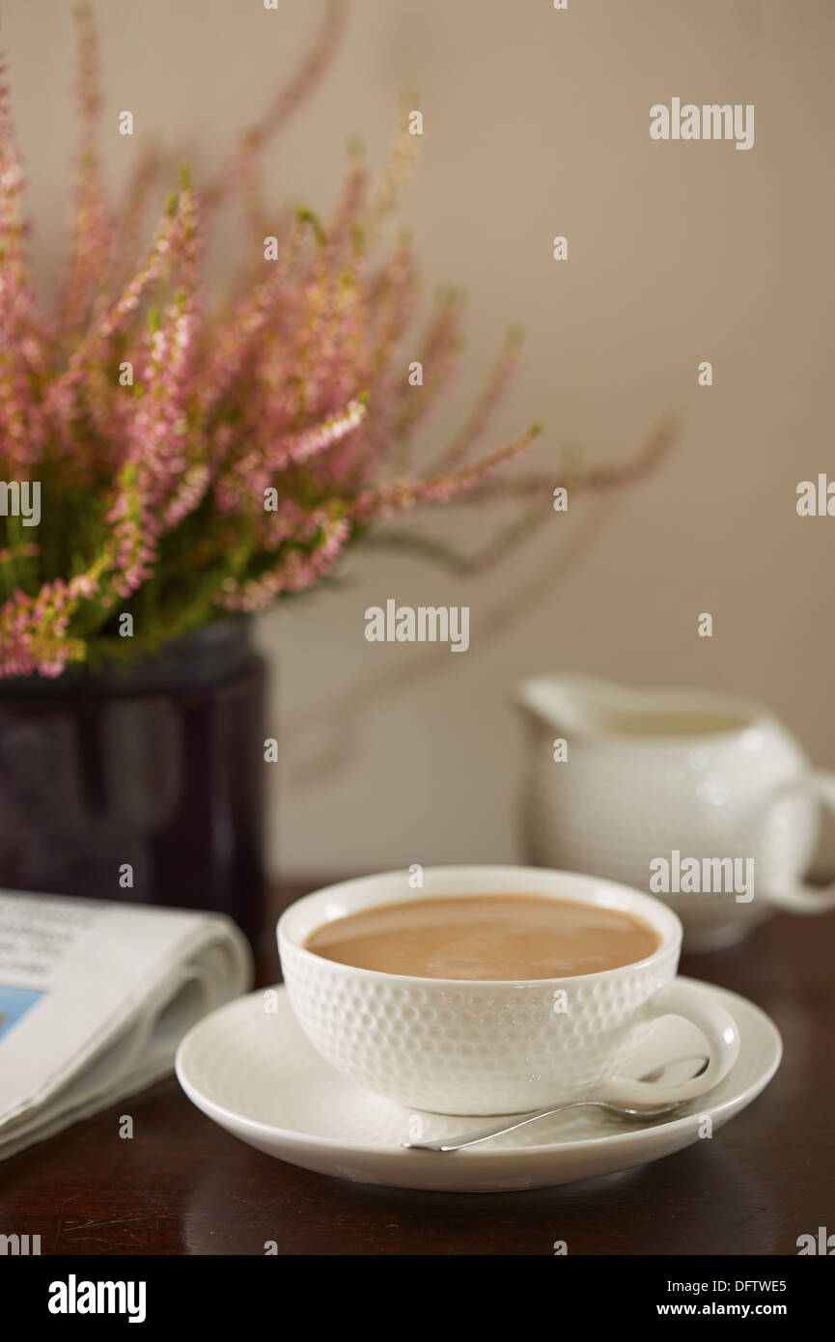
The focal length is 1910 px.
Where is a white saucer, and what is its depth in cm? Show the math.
Location: (370, 1129)
Endpoints: (186, 1091), (735, 1113)
Span in pixels = √((735 - 186)² + (1113 - 1091)²) = 549 px
Real span ≈ 14.4 cm
Depth = focal length × real span / span in pixels = 1910 × 14.4 / 549 = 50.1 cm
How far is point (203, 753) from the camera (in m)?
0.655
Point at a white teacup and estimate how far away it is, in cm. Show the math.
Location: (495, 1015)
Endpoints: (286, 983), (737, 1031)
Span in pixels = √((737 - 286)² + (1031 - 983)²) = 454 px
Real span ≈ 11.5 cm
Depth = focal length × real span / span in pixels = 1910 × 11.5 / 454 = 48.4 cm
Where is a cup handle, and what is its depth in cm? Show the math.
Location: (715, 1049)
Endpoints: (635, 1107), (718, 1005)
Span in pixels = √((718 - 635)² + (1107 - 1005)²) = 132 px
Real span ≈ 3.4 cm
Depth = focal length × real span / span in pixels = 1910 × 3.4 / 132 = 49.2 cm
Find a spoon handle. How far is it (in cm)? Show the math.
Location: (502, 1129)
Endpoints: (405, 1148), (604, 1102)
Span in pixels = √((604 - 405)² + (1148 - 1102)²) = 204 px
Real span ≈ 5.1 cm
Depth = focal length × real span / span in pixels = 1910 × 5.1 / 204 = 47.8 cm
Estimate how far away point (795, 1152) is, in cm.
52.0
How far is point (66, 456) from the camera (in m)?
0.626
